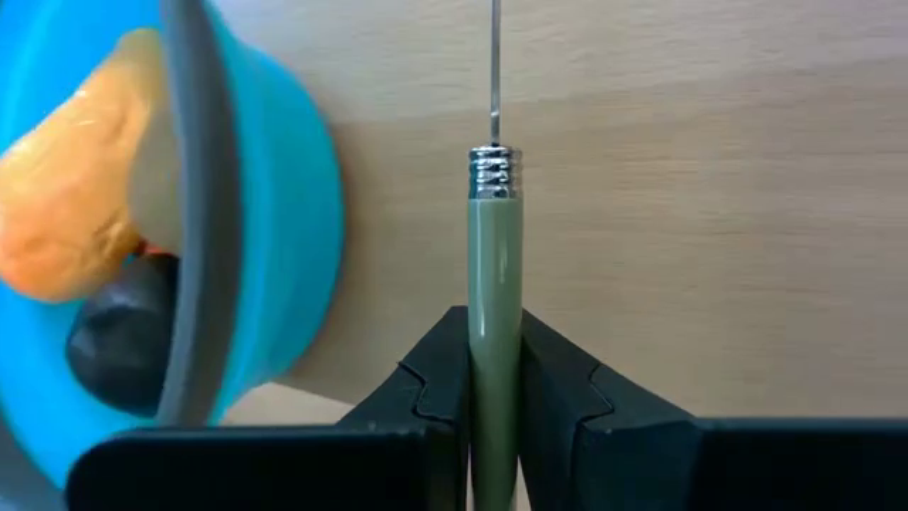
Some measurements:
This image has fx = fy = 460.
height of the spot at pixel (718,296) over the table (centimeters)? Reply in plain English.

Its height is 0.0 cm.

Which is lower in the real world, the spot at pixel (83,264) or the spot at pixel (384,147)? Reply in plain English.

It's the spot at pixel (384,147).

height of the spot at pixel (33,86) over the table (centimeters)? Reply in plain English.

Its height is 6.1 cm.

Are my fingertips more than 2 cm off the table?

Yes

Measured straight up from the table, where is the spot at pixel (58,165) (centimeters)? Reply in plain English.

Its height is 6.5 cm.

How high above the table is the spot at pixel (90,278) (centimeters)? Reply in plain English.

It's 5.7 cm up.

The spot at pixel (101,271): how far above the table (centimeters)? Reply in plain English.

Its height is 5.5 cm.

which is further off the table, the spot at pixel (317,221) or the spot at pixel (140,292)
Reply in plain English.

The spot at pixel (140,292) is higher.

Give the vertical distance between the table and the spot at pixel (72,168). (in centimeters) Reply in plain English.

Its height is 6.3 cm.

